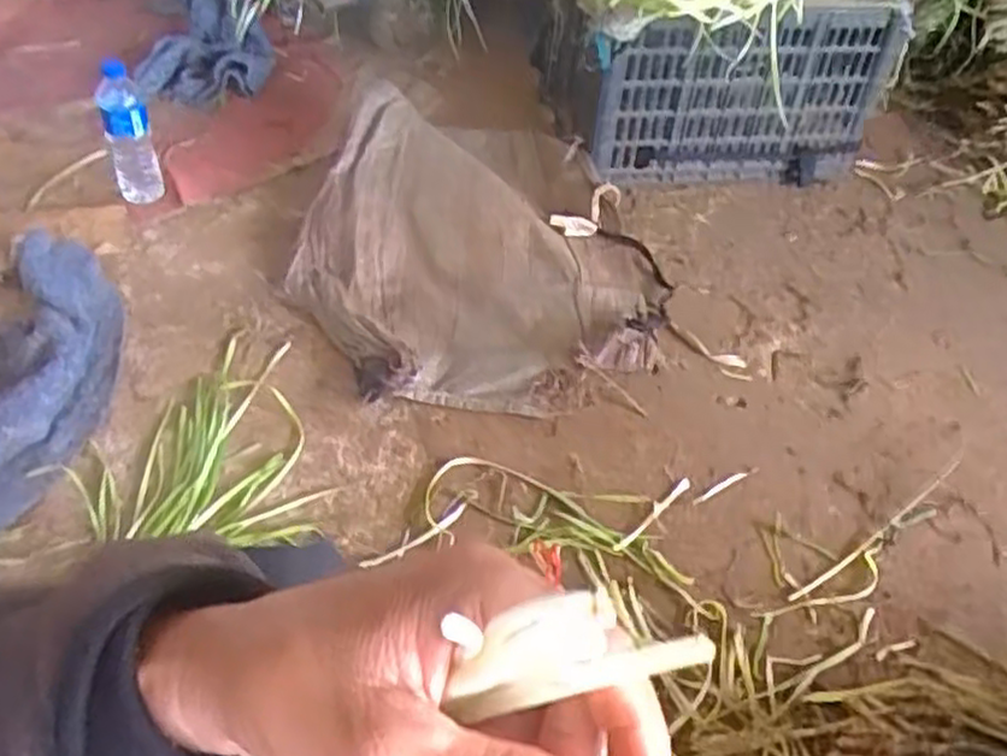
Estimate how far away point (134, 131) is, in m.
1.177
